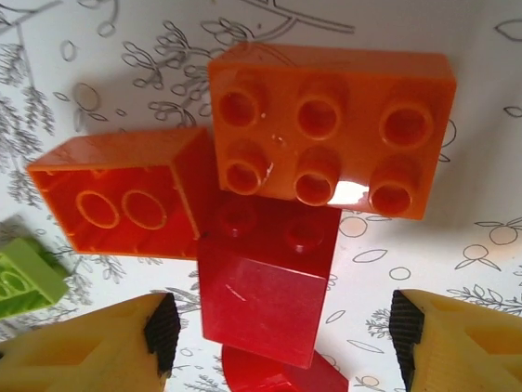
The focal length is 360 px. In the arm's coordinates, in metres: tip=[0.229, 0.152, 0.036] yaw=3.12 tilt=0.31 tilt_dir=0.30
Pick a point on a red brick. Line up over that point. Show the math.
Red brick: at (264, 305)
Going straight down, the gripper lands at: (285, 306)
Offset right in the image ≈ -0.004 m
Offset up in the image ≈ 0.004 m
Image right, in the arm's axes = (cos(yaw), sin(yaw)) = (cos(3.12), sin(3.12)) = (-1.000, 0.022)
Image up, in the arm's axes = (-sin(yaw), cos(yaw)) = (-0.022, -1.000)
Move = offset right × image right + offset up × image up = -0.004 × (-1.000, 0.022) + 0.004 × (-0.022, -1.000) = (0.004, -0.004) m
New position = tip + move = (0.229, 0.152) + (0.004, -0.004) = (0.233, 0.148) m
Distance to move = √(0.004² + (-0.004)²) = 0.006 m
Already lined up (within 0.02 m)? 0.006 < 0.02, so yes
